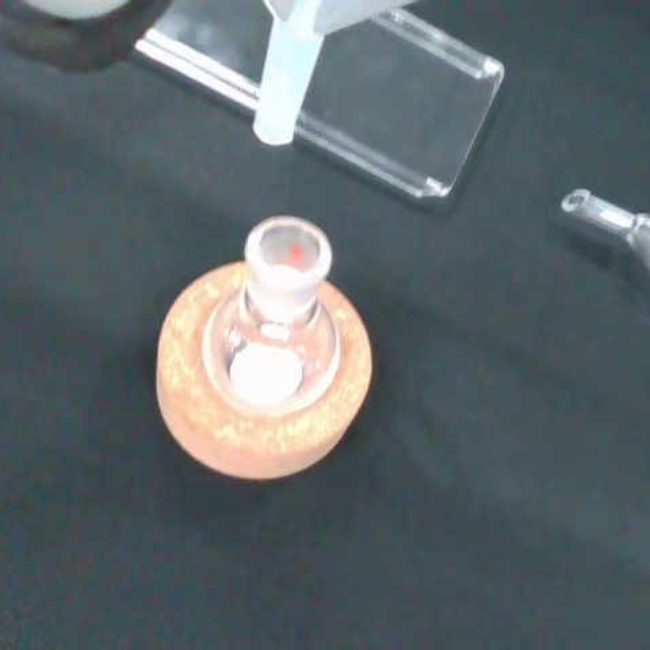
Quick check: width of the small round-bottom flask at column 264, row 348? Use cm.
It's about 8.3 centimeters across.
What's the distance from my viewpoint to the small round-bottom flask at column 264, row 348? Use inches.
Its depth is about 11.7 inches.
